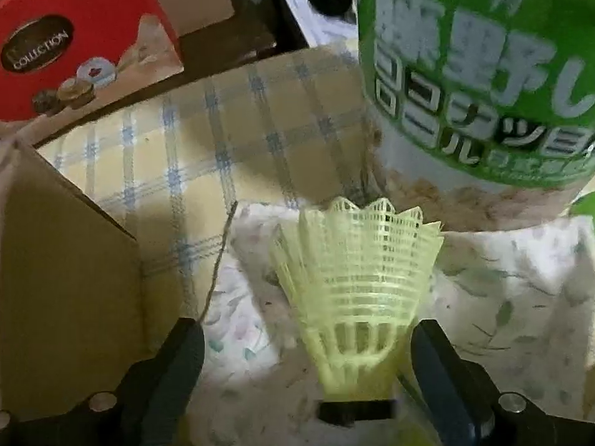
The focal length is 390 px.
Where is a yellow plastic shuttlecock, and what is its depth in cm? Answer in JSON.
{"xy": [355, 270], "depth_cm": 11.8}
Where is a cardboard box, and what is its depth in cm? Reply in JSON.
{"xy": [4, 296], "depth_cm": 8.9}
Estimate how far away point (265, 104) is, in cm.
21.7
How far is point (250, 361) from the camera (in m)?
0.148
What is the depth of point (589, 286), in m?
0.114
